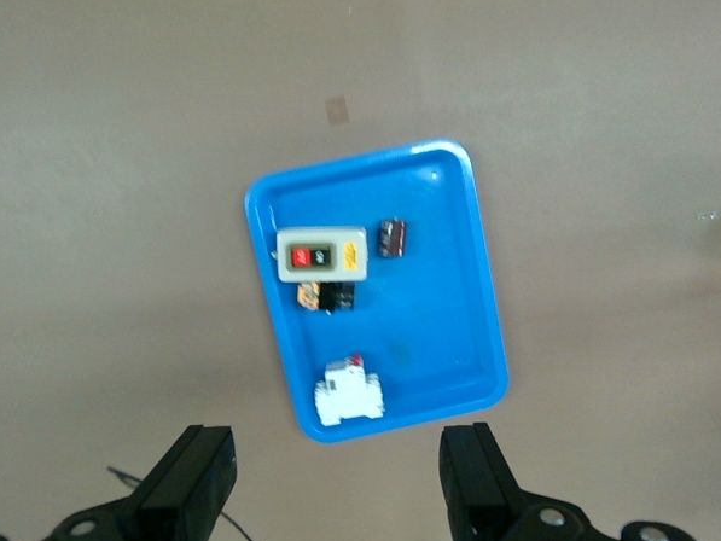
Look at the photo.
Not the pixel distance, the real one: how far is pixel 402,1 from pixel 359,98? No need to be exact.
around 117 mm

Report the depth value at pixel 533,204. No need to be exact.
around 565 mm

What's the z-distance of pixel 160,394 from the camera? No need to be exact.
around 589 mm

Please tell me the depth of pixel 402,1 as seen from the camera. No need to be exact.
around 527 mm

In this picture, how far from the camera is pixel 396,236? No need to be exact.
around 540 mm

What depth does the camera see pixel 359,98 at? No need to be exact.
around 542 mm

What is the depth value of pixel 298,524? No need to be exact.
around 621 mm

How far away does pixel 155,413 sit from the point where this was shot? No need to be exact.
around 592 mm

